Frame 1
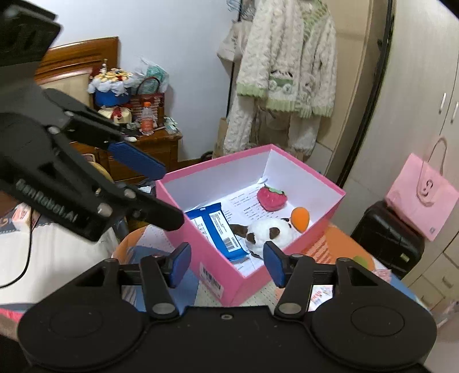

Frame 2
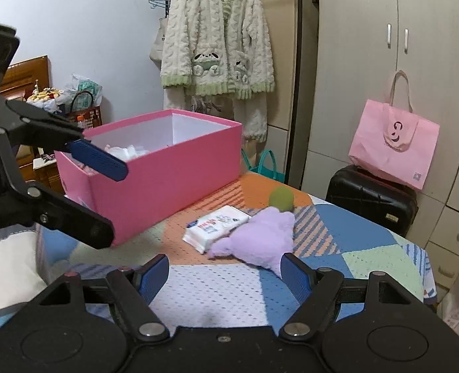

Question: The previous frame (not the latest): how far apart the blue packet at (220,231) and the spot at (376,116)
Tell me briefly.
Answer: 93.8cm

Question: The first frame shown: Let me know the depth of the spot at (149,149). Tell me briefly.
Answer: Somewhere near 101.7cm.

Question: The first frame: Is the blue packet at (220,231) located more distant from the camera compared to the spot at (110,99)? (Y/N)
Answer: N

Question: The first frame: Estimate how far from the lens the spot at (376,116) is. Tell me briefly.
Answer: Depth: 76.7cm.

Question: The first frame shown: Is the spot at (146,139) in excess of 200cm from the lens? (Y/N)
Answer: N

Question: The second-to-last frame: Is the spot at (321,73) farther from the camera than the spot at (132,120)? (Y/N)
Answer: N

